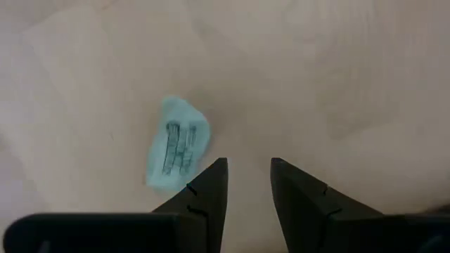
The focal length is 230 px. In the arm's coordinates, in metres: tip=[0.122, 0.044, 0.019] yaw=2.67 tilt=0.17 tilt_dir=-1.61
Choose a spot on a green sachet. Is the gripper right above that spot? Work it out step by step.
Green sachet: pixel (178, 143)
Where the gripper would land: (247, 147)
Offset right in the picture ~ -0.043 m
Offset up in the picture ~ 0.002 m
Picture right, in the arm's axes = (cos(yaw), sin(yaw)) = (cos(2.67), sin(2.67)) = (-0.891, 0.454)
Picture up, in the arm's axes = (-sin(yaw), cos(yaw)) = (-0.454, -0.891)
Move = offset right * picture right + offset up * picture up = -0.043 * (-0.891, 0.454) + 0.002 * (-0.454, -0.891) = (0.037, -0.021) m
Target = tip + move = (0.122, 0.044) + (0.037, -0.021) = (0.159, 0.023) m
Length of the move = sqrt(0.037**2 + (-0.021)**2) = 0.043 m
Lined up (within 0.02 m)? 0.043 >= 0.02, so no
